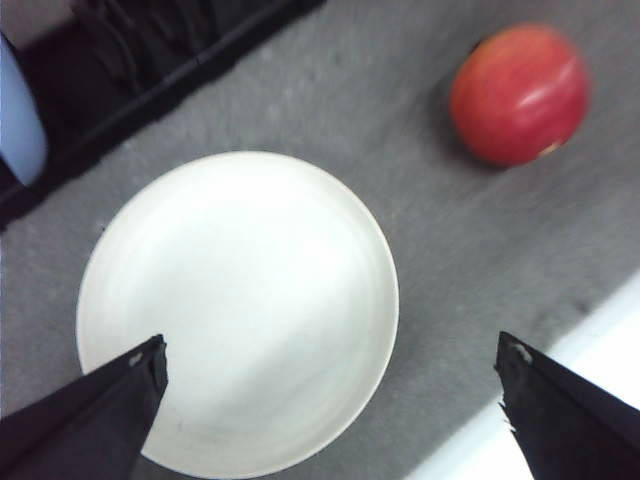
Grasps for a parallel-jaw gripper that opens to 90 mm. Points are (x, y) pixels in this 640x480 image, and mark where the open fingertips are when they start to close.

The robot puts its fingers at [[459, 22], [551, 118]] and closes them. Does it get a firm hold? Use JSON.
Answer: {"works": false, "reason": "finger_hits_object"}

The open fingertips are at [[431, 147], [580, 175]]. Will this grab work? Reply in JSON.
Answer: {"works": false, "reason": "slips"}

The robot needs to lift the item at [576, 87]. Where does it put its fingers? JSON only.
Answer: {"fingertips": [[467, 51], [561, 152]]}

